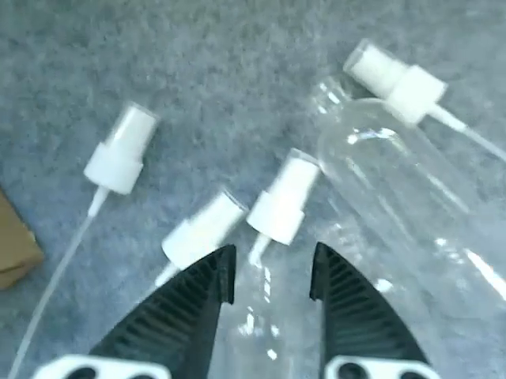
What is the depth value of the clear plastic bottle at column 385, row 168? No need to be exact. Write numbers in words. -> seventeen centimetres
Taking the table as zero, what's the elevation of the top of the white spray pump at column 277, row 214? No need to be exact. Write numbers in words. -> two centimetres
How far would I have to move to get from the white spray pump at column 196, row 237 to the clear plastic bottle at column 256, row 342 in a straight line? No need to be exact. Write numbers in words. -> six centimetres
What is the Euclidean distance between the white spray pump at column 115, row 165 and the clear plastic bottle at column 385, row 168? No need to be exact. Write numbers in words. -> thirteen centimetres
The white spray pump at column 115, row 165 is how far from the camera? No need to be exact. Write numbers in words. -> sixteen centimetres
